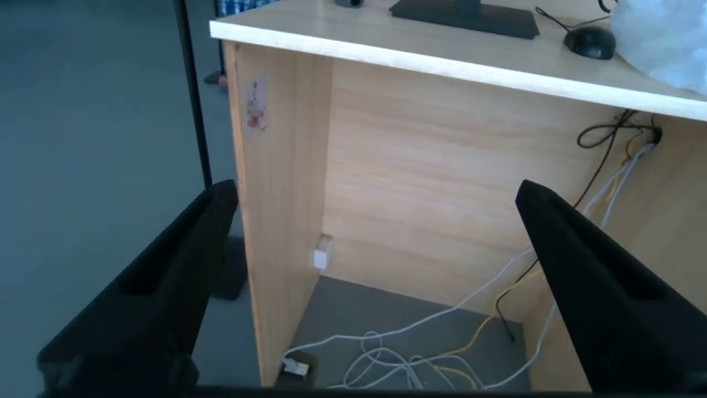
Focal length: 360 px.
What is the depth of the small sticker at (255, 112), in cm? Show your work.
Physical span ≈ 8.2 cm
Edges: (255, 80), (255, 132)
Span in the image = 132 - 80 = 52 px
Distance = focal length × physical span / span in the image = 360 × 8.2 / 52 = 56.8 cm
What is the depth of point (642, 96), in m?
0.356
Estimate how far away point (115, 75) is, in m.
2.453
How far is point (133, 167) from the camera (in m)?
1.762
